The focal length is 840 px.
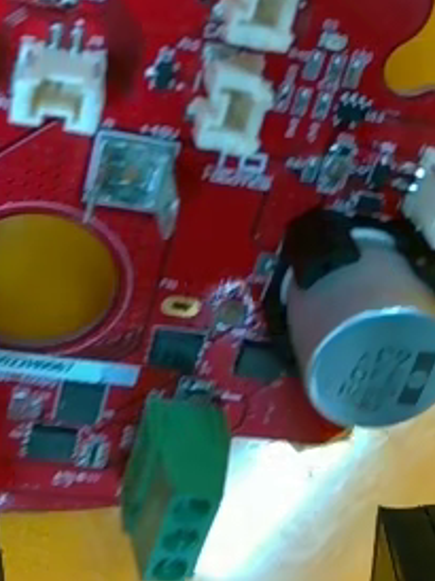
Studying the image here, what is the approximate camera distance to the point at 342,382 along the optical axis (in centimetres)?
8.6

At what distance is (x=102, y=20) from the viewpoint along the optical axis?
0.077 m

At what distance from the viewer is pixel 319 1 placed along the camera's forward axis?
0.259ft

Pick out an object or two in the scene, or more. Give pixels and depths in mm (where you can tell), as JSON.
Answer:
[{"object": "round red circuit board", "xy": [71, 147]}, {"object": "small green block", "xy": [175, 505], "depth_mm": 99}]

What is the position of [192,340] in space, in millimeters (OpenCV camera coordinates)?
(-3, 6, 102)

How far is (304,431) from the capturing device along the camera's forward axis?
0.115 metres

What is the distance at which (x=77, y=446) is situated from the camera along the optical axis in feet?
0.364

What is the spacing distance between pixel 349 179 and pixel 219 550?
0.062 metres

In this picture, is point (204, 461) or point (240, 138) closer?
point (240, 138)

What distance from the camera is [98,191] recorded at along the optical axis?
0.088 metres

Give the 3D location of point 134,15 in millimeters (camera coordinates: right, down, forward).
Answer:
(-8, -26, 77)

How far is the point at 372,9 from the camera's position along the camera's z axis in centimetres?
8.0

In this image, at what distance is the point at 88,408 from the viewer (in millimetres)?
107

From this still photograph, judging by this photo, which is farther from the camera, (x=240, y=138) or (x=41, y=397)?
(x=41, y=397)

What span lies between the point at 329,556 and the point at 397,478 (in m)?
0.016

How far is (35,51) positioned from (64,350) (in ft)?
0.128

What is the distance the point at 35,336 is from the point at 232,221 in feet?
0.092
